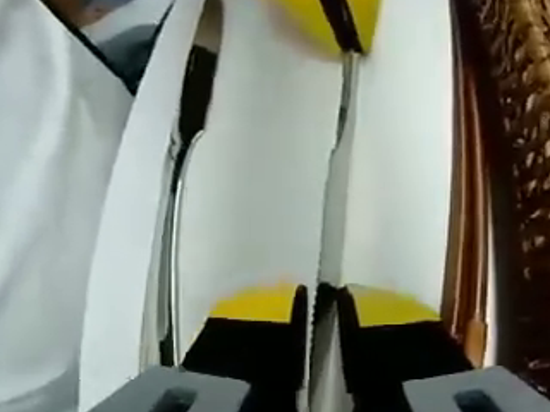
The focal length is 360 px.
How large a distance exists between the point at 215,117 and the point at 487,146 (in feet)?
0.403

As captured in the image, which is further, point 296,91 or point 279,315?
point 296,91

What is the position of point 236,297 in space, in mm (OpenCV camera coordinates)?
(-12, 28, 109)

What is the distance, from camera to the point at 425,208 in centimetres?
13.2

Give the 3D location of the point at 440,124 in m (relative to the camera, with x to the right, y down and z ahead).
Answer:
(0.070, -0.033, 0.141)

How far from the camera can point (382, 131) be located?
147 mm

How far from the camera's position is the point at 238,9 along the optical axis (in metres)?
0.194

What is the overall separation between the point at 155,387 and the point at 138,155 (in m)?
0.135

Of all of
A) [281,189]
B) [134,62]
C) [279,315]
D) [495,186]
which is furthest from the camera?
[134,62]

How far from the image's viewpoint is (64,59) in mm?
184

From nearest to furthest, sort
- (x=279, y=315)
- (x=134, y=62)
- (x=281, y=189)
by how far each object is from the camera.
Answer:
(x=279, y=315), (x=281, y=189), (x=134, y=62)

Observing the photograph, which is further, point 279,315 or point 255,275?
point 255,275

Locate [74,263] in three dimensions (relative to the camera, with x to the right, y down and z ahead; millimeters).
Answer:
(-109, 36, 177)

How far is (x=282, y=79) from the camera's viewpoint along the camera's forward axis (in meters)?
0.168

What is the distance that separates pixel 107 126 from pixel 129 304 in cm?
12.2

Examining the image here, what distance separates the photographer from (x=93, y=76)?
210mm

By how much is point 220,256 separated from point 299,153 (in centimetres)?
5.4

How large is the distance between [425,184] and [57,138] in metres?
0.191

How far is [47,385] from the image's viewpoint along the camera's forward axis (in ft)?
0.534

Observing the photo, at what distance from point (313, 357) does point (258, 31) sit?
6.41 inches

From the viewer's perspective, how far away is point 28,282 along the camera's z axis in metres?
0.157

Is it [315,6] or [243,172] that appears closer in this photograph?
[315,6]

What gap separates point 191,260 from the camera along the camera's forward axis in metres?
0.150
